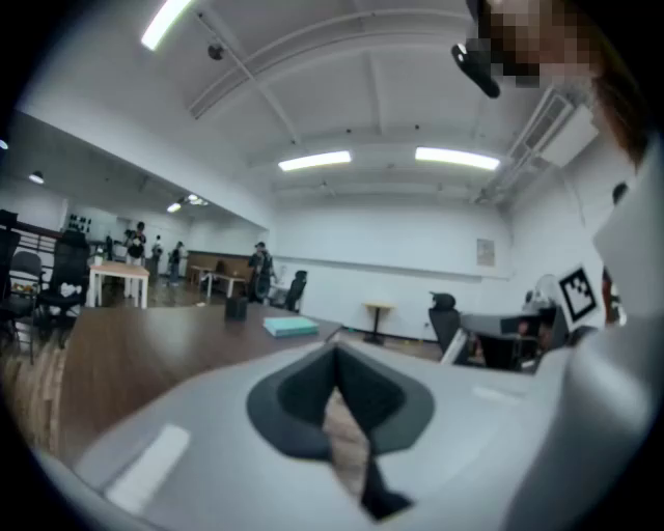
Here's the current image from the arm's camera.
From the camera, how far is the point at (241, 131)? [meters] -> 2.118
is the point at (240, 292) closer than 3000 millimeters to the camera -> no
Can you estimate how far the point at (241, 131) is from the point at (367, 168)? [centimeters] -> 256.8
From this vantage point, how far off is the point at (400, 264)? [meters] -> 3.069
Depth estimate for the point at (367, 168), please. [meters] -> 2.846
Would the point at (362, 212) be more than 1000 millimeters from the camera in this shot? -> yes
